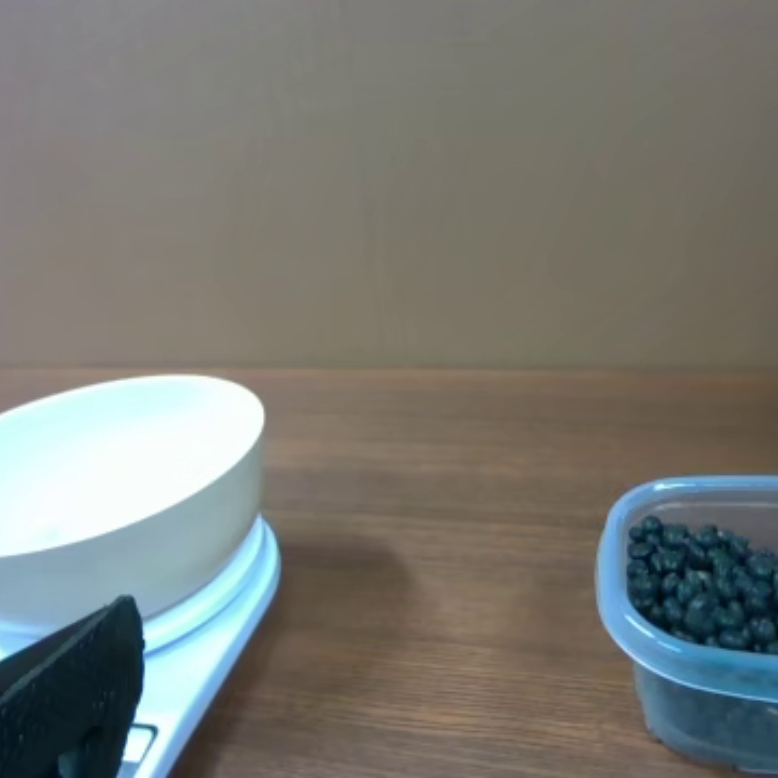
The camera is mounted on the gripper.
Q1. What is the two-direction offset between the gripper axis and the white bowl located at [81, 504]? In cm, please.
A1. left by 23 and down by 15

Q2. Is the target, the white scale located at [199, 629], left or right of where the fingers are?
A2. left

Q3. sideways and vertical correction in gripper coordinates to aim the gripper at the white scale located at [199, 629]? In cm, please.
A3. left by 13 and down by 17

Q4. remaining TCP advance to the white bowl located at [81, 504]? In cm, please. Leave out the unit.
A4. 25

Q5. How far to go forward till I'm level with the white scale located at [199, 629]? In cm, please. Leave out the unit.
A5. 18

